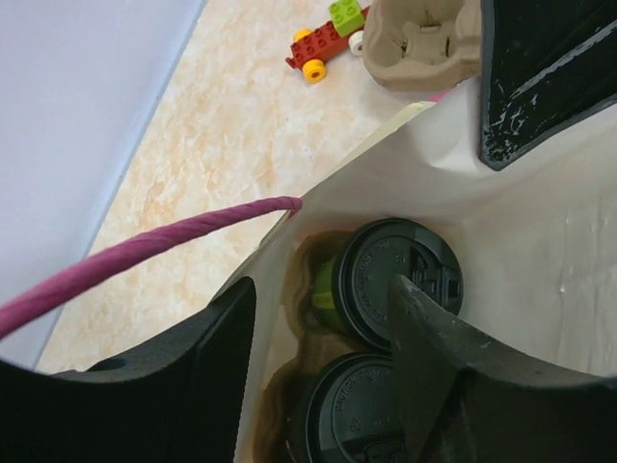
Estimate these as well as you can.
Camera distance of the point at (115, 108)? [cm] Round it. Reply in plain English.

Measured from the camera, the point at (115, 108) is 65 cm away.

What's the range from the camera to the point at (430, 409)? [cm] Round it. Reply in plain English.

Seen from the camera, the point at (430, 409) lies at a depth of 9 cm.

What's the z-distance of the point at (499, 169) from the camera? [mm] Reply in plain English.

The camera is separated from the point at (499, 169) by 180 mm.

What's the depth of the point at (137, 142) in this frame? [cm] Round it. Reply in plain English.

The point at (137, 142) has a depth from the camera of 68 cm.

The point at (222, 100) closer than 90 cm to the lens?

yep

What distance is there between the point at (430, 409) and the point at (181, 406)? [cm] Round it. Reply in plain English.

As the crow flies, the point at (430, 409) to the point at (181, 406) is 5 cm.

